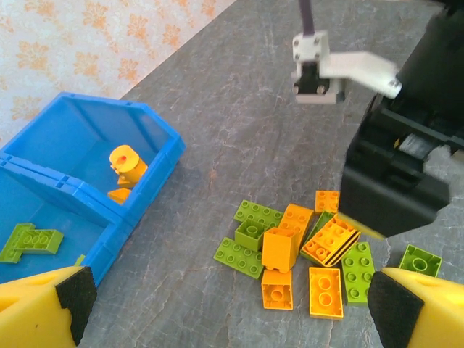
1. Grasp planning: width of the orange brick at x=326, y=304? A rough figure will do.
31 millimetres.
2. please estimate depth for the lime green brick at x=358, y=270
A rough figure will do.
302 millimetres.
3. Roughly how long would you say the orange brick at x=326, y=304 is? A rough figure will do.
49 millimetres.
